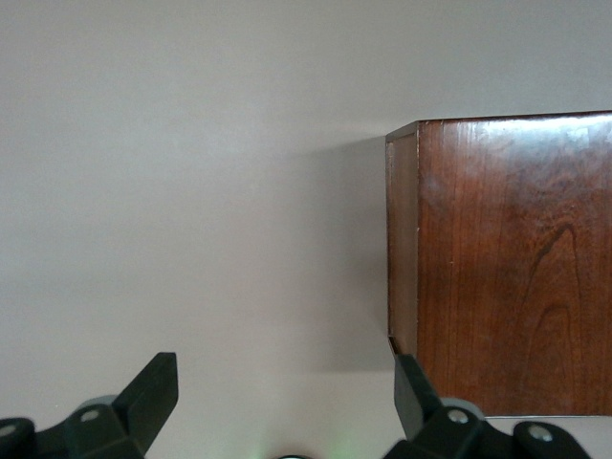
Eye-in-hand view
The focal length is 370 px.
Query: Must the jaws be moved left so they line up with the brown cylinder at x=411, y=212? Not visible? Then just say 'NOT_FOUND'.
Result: NOT_FOUND
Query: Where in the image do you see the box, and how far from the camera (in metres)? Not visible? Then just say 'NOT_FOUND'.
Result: x=506, y=269, 0.40 meters
